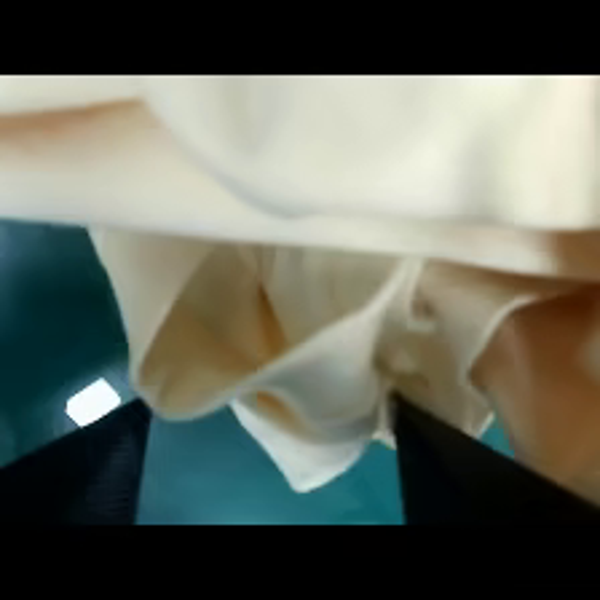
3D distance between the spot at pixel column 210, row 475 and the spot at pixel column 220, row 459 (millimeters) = 6
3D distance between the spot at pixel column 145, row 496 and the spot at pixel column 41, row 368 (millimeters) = 47
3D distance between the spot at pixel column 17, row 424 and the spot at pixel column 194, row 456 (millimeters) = 47
